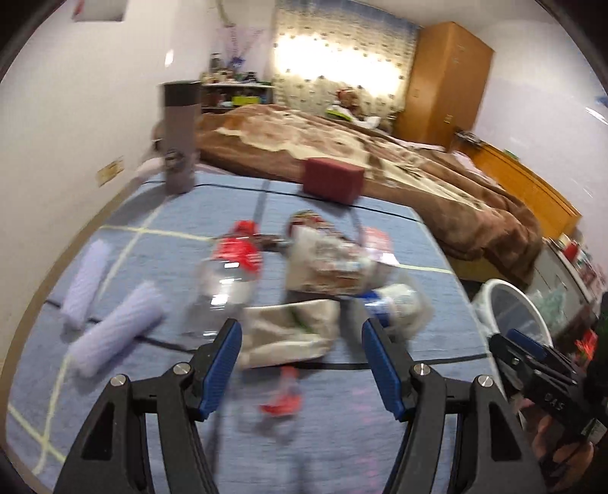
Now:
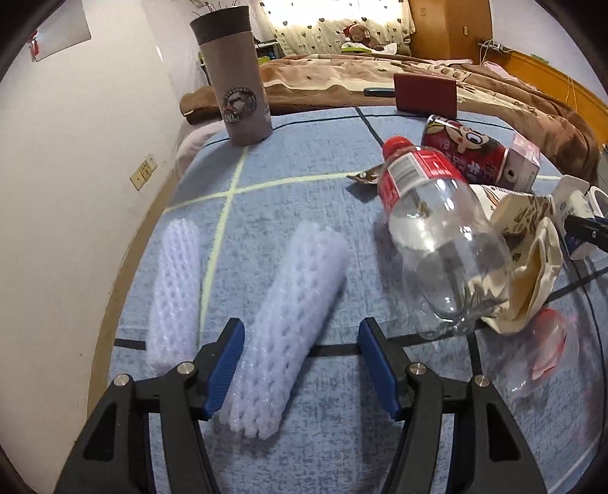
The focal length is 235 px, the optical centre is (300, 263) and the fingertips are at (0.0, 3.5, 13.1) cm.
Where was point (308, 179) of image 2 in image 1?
[186, 237]
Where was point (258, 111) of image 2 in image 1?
[185, 170]
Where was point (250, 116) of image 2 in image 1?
[178, 173]
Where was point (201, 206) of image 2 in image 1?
[120, 234]
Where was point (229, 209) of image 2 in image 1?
[135, 242]
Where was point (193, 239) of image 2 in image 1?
[104, 256]
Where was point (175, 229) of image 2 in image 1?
[98, 245]
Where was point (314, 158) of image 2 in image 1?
[201, 221]
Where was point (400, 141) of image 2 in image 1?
[243, 225]
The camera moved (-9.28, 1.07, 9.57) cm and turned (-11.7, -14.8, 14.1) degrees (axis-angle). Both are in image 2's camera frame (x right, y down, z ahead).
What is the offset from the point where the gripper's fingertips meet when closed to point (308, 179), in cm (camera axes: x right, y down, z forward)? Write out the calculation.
In image 1: (186, 237)
Lens distortion: too large to triangulate
Depth ≈ 20.6 cm
Right of the camera ≈ 0.7 cm
Down from the camera ≈ -7.7 cm
From the fingertips = (right, down, depth) − fingertips = (0.7, -7.7, 20.6) − (0.0, 3.5, 13.1) = (0.7, -11.2, 7.5) cm
If I closed now, would that point be between the fingertips? no
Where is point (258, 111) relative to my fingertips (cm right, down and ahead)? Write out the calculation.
In image 1: (185, 170)
Lens distortion: too large to triangulate
Depth ≈ 25.1 cm
Right of the camera ≈ -5.4 cm
Down from the camera ≈ -19.5 cm
From the fingertips = (right, down, depth) − fingertips = (-5.4, -19.5, 25.1) − (0.0, 3.5, 13.1) = (-5.4, -23.0, 12.0) cm
If I closed now, would that point be between the fingertips? no
